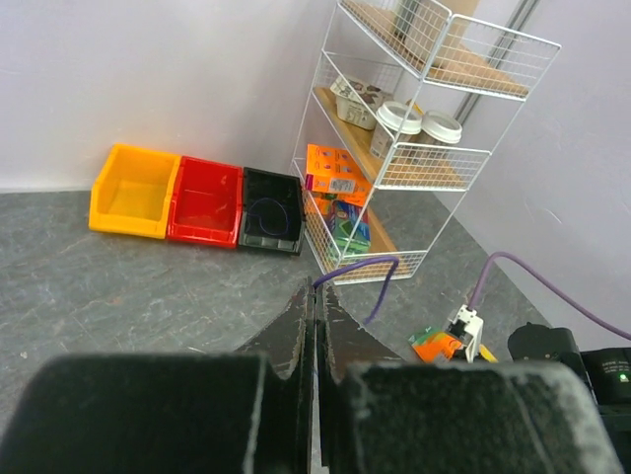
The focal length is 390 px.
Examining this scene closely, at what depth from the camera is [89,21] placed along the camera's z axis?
573 mm

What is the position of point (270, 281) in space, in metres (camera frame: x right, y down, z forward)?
(-0.092, 0.079, 0.699)

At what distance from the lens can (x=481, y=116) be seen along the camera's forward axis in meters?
1.003

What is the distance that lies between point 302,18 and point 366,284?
1.685 feet

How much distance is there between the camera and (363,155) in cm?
61.5

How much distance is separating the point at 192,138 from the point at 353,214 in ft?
1.180

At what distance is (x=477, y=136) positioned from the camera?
3.337 feet

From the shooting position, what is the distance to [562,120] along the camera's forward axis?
2.740ft

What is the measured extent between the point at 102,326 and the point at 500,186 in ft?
3.000

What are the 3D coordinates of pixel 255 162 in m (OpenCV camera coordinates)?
(-0.151, -0.173, 0.890)

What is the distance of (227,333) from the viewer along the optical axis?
59.9 cm

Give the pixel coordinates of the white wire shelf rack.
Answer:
[434,157]

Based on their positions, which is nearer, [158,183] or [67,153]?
[67,153]

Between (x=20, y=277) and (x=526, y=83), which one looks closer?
(x=20, y=277)

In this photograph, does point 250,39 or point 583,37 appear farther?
point 583,37

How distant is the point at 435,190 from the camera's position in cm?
63.2

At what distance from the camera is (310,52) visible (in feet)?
2.477

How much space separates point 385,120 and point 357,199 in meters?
0.257
